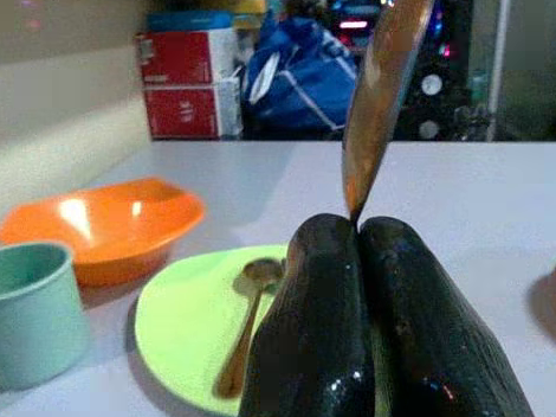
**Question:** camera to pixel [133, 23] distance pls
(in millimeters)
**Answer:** 930 millimeters.

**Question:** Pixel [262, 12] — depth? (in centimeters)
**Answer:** 103.8 centimeters.

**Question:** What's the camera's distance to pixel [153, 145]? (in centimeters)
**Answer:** 92.4 centimeters.

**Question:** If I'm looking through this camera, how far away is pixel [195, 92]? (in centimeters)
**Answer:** 95.0 centimeters.

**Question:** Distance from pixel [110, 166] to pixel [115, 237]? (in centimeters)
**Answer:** 36.9 centimeters.

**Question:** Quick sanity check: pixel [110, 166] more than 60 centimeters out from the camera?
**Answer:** Yes.

